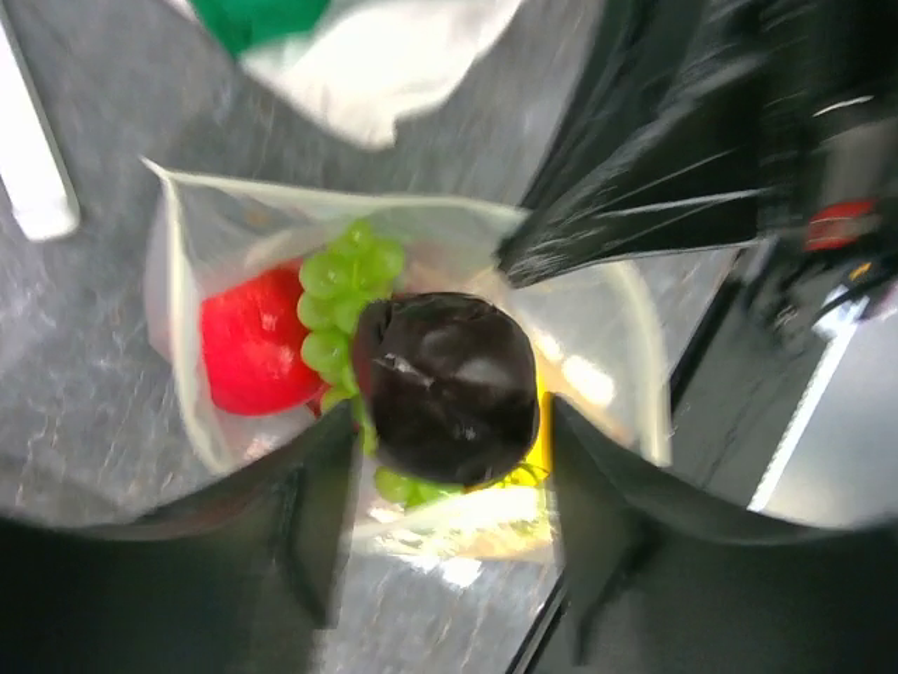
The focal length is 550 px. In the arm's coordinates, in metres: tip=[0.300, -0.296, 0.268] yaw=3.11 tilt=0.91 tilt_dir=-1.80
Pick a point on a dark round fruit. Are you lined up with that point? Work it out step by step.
Dark round fruit: at (446, 388)
Spot straight below the gripper: (451, 407)
Offset right in the image ≈ -0.003 m
Offset up in the image ≈ 0.006 m
Image right, in the arm's axes = (cos(yaw), sin(yaw)) = (cos(3.11), sin(3.11)) = (-1.000, 0.032)
Image up, in the arm's axes = (-sin(yaw), cos(yaw)) = (-0.032, -1.000)
Move = offset right × image right + offset up × image up = -0.003 × (-1.000, 0.032) + 0.006 × (-0.032, -1.000) = (0.003, -0.006) m
Goal = tip + move = (0.300, -0.296) + (0.003, -0.006) = (0.303, -0.302) m
Length of the move = √(0.003² + (-0.006)²) = 0.007 m
Lined up (within 0.02 m)? 0.007 < 0.02, so yes
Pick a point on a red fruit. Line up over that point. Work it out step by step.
Red fruit: at (253, 344)
Spot straight below the gripper: (451, 407)
Offset right in the image ≈ -0.062 m
Offset up in the image ≈ 0.017 m
Image right, in the arm's axes = (cos(yaw), sin(yaw)) = (cos(3.11), sin(3.11)) = (-1.000, 0.032)
Image up, in the arm's axes = (-sin(yaw), cos(yaw)) = (-0.032, -1.000)
Move = offset right × image right + offset up × image up = -0.062 × (-1.000, 0.032) + 0.017 × (-0.032, -1.000) = (0.061, -0.019) m
Goal = tip + move = (0.300, -0.296) + (0.061, -0.019) = (0.361, -0.315) m
Length of the move = √(0.061² + (-0.019)²) = 0.064 m
Lined up to begin with (within 0.02 m)? 0.064 ≥ 0.02, so no
